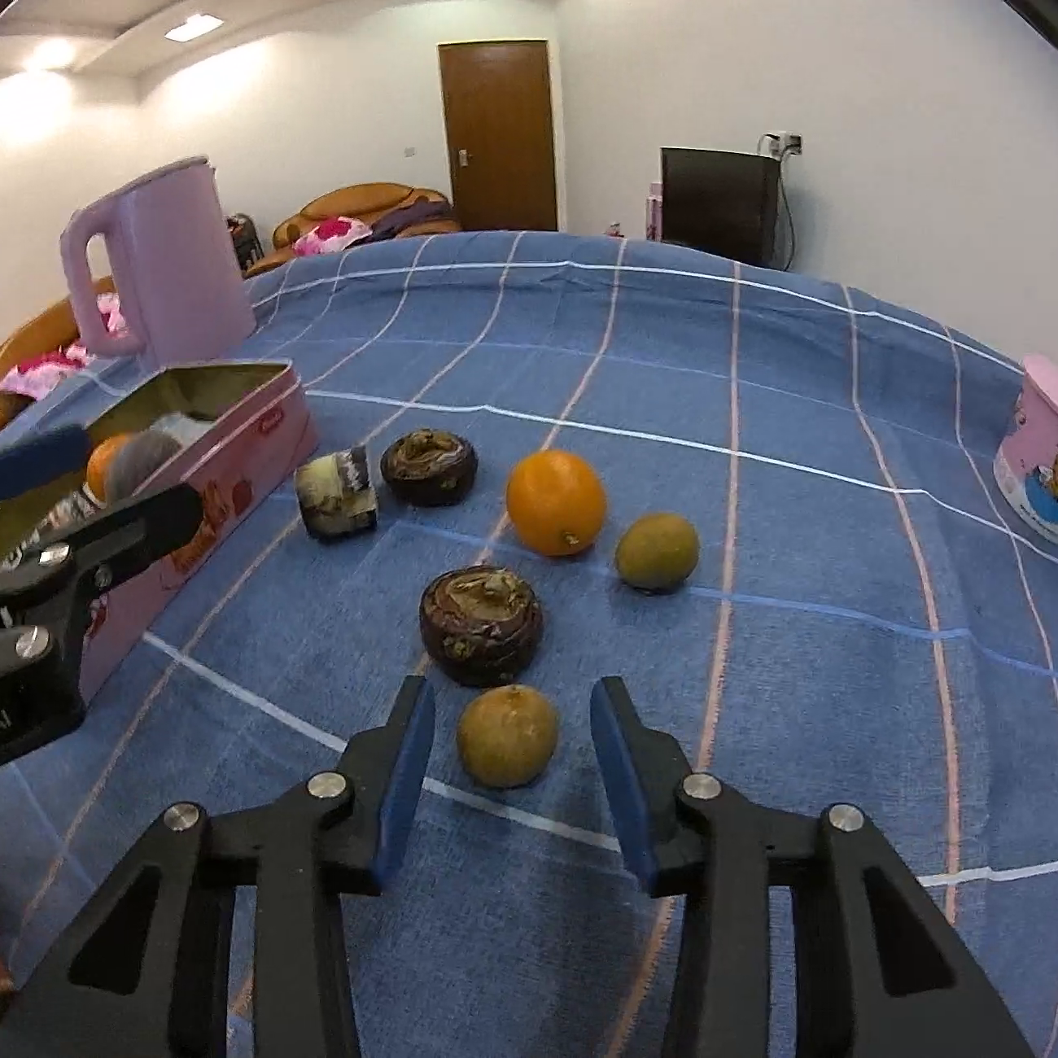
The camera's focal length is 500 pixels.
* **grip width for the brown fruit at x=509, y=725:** 25 millimeters
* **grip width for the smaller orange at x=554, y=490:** 35 millimeters
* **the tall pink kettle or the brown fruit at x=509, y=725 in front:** the brown fruit
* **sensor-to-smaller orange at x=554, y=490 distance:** 168 millimeters
